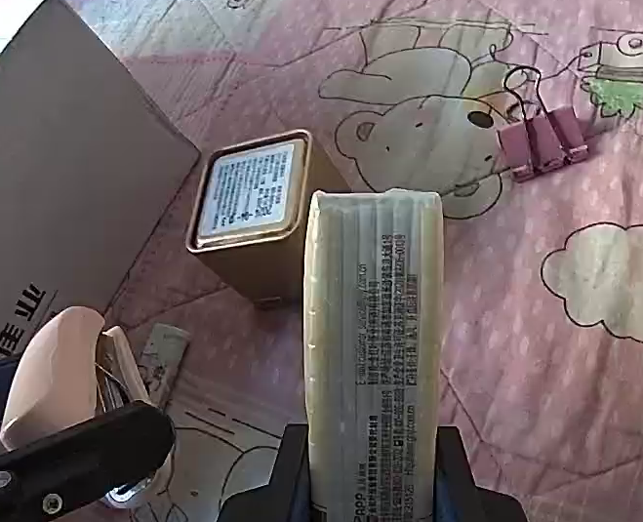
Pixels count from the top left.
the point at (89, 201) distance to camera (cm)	25.6
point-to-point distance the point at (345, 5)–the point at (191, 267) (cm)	17.2
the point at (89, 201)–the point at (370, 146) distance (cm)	12.8
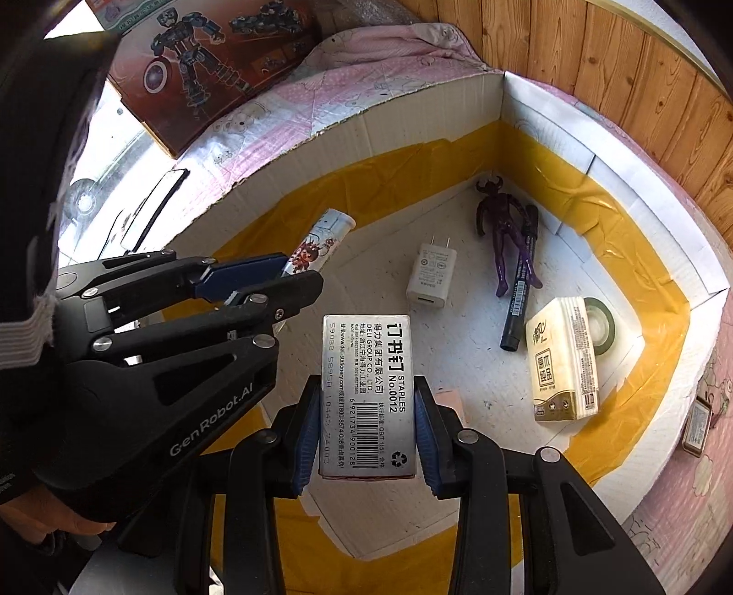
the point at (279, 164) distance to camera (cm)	13.3
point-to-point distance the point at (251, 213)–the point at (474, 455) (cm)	16.1
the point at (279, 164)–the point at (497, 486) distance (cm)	16.6
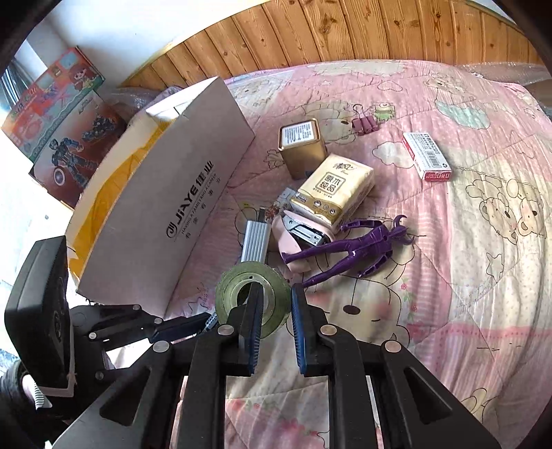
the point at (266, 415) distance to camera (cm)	13.6
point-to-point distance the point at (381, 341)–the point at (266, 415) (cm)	11.7
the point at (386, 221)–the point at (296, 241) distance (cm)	8.9
